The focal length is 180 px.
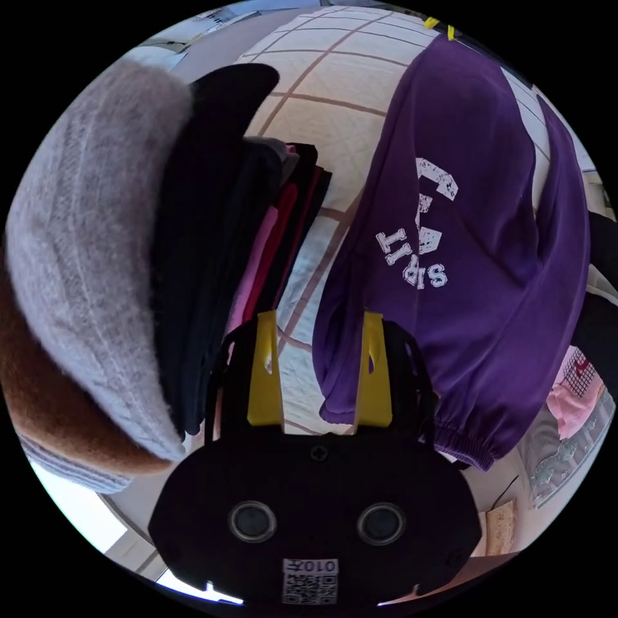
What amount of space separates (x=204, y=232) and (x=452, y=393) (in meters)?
0.49

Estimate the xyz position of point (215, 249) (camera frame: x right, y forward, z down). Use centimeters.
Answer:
(-7.6, 12.7, -5.3)

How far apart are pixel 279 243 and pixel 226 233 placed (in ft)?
0.35

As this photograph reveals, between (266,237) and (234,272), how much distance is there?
6.0cm

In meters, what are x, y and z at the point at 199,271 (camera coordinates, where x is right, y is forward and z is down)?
(-0.087, 0.122, -0.035)

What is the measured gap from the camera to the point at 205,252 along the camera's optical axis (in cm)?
11.9

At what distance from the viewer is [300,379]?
31.6cm

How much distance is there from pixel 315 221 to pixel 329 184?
6.0 centimetres

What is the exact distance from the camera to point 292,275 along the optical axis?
265 millimetres

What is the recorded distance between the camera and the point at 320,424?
0.33 meters

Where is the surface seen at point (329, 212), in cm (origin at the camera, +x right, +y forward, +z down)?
(2.7, 22.7, -14.4)

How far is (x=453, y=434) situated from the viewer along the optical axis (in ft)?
0.89

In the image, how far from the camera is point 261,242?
0.19 metres

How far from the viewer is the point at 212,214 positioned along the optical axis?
0.11 metres

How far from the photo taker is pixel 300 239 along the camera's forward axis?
0.24 metres

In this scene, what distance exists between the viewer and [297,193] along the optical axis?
201 millimetres

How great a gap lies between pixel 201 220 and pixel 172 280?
0.152ft
